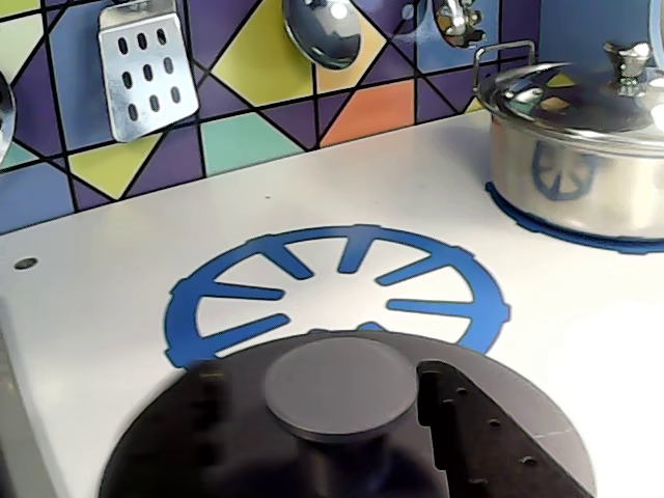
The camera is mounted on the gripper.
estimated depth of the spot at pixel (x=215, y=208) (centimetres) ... 28.2
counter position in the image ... (x=125, y=249)
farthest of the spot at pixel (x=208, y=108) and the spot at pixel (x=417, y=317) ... spot at pixel (x=208, y=108)
